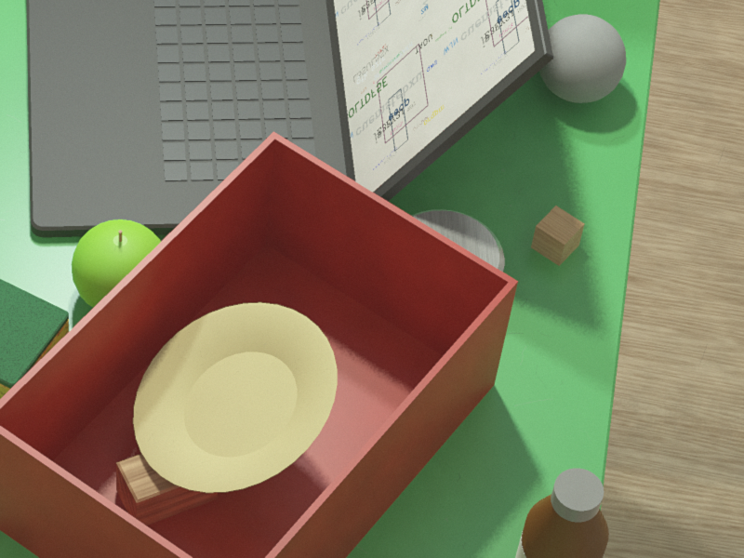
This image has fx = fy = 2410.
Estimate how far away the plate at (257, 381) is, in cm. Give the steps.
Real size ~ 14.0 cm
Edge pixels: (146, 460), (323, 335)
Size in the image = sqrt((323 - 146)**2 + (460 - 335)**2) = 217 px
Depth = focal length * real size / size in the image = 2410 * 14.0 / 217 = 155.5 cm
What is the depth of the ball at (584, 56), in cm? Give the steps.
Real size ~ 6.5 cm
Edge pixels: (575, 101), (594, 16)
Size in the image = sqrt((594 - 575)**2 + (101 - 16)**2) = 87 px
Depth = focal length * real size / size in the image = 2410 * 6.5 / 87 = 180.1 cm
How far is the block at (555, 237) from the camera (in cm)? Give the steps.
Real size ~ 3.5 cm
Edge pixels: (544, 256), (570, 215)
Size in the image = sqrt((570 - 544)**2 + (256 - 215)**2) = 49 px
Depth = focal length * real size / size in the image = 2410 * 3.5 / 49 = 172.1 cm
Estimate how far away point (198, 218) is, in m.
1.588
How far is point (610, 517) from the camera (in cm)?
258.9
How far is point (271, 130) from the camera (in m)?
1.773
